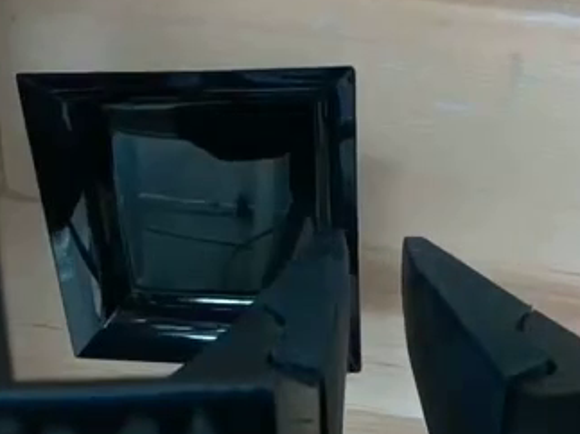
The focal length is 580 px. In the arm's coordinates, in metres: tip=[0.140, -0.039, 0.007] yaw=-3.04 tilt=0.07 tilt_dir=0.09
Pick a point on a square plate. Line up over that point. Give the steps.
Square plate: at (193, 196)
Spot straight below the gripper: (375, 221)
Error right in the picture: about -0.037 m
Error up in the picture: about 0.008 m
Picture right, in the arm's axes = (cos(yaw), sin(yaw)) = (cos(-3.04), sin(-3.04)) = (-0.995, -0.101)
Picture up, in the arm's axes = (-sin(yaw), cos(yaw)) = (0.101, -0.995)
Move = error right * picture right + error up * picture up = -0.037 * (-0.995, -0.101) + 0.008 * (0.101, -0.995) = (0.038, -0.004) m
Target = tip + move = (0.140, -0.039) + (0.038, -0.004) = (0.178, -0.043) m
Length of the move = sqrt(0.038^2 + (-0.004)^2) = 0.038 m
Lined up to begin with (within 0.02 m)? 0.038 >= 0.02, so no
